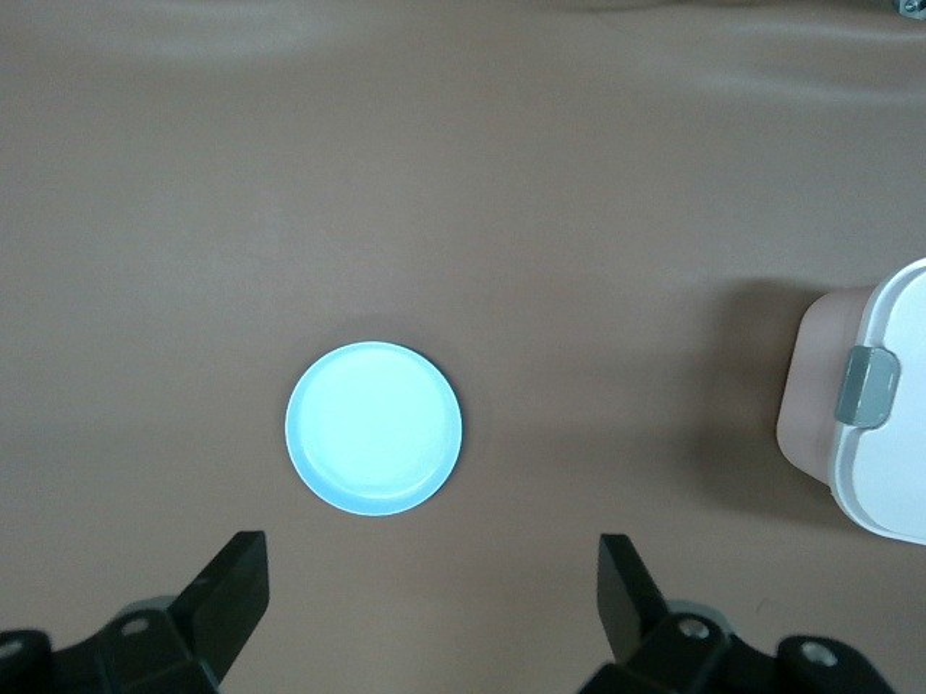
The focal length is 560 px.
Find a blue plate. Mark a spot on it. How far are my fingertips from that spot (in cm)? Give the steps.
Where the fingertips would meet: at (432, 565), depth: about 16.4 cm
Blue plate: at (374, 422), depth: about 60.5 cm
Forward = object depth - fingertip depth = 60.5 - 16.4 = 44.1 cm
Right of the fingertips: about -9.0 cm
Down from the fingertips: about 1.3 cm
Distance = sqrt(forward^2 + right^2 + down^2) = sqrt(44.1^2 + (-9.0)^2 + 1.3^2) = 45.0 cm
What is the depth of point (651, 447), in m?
0.611
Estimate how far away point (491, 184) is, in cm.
59.0
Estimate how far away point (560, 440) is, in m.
0.610
